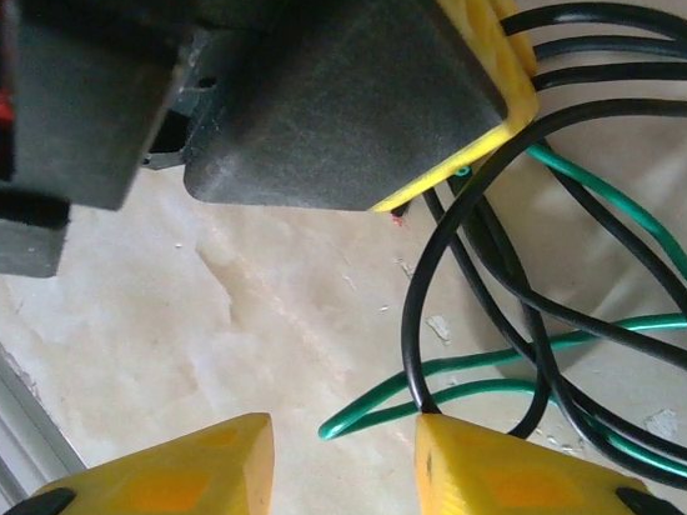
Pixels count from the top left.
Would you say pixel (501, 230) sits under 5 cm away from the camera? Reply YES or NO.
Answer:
NO
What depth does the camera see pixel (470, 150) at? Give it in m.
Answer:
0.076
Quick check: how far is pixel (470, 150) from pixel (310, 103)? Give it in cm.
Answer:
2.8
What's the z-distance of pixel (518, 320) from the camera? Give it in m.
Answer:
0.120
